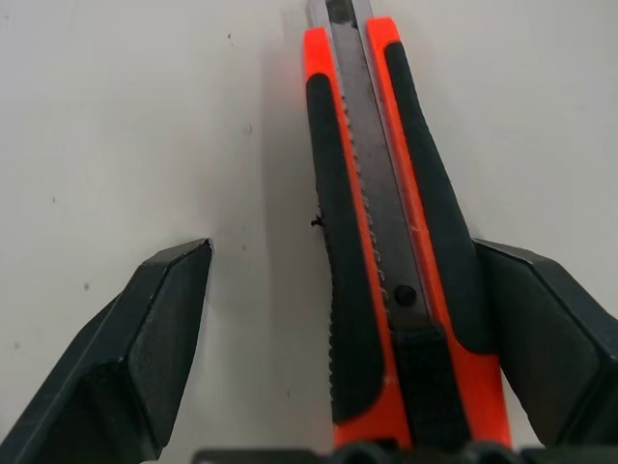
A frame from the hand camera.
> Roughly how far is the surface at (308, 264) from the surface at (266, 210) in the actual scene? Use centimetres. Leave out the unit.
1.9
> Find the depth of the surface at (254, 352). Use centimetres. Leave out the unit.
9.3
> depth from camera for the surface at (363, 211)
Use centimetres. Leave out the unit.
8.6
> Need depth of the surface at (274, 171) from the camera. Use centimetres. Leave out the unit.
10.7
> In this image, is the surface at (266, 210) over 17 cm away from the camera? Yes or no?
No
